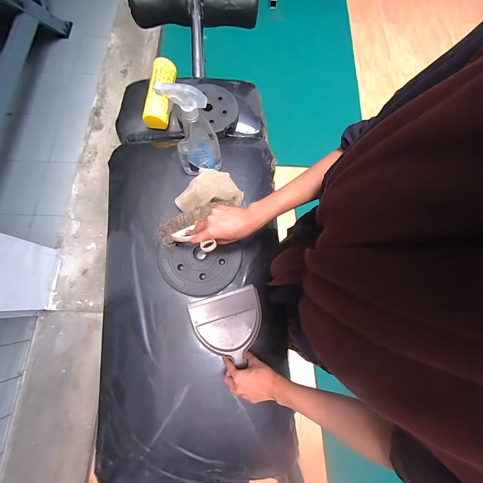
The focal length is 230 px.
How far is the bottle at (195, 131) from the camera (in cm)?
48.2
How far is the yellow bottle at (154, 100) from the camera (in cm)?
63.4
